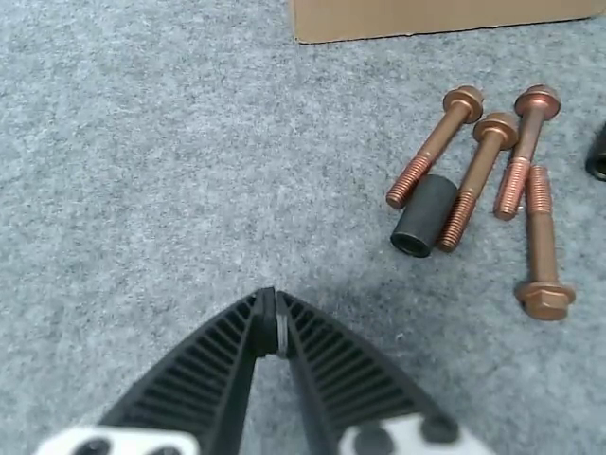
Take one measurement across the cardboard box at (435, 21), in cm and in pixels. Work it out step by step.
Actual span ≈ 15.6 cm
Opposite edges: (294, 21), (554, 21)
Span in pixels = 554 − 294 = 260 px
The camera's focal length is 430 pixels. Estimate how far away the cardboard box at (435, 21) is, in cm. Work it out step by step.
Distance from the camera = focal length × actual span ÷ span in pixels = 430 × 15.6 ÷ 260 = 25.8 cm
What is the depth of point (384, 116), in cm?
22.6
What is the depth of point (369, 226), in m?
0.196
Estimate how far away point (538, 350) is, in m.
0.170
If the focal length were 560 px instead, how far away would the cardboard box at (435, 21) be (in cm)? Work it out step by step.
Distance from the camera = focal length × actual span ÷ span in pixels = 560 × 15.6 ÷ 260 = 33.6 cm
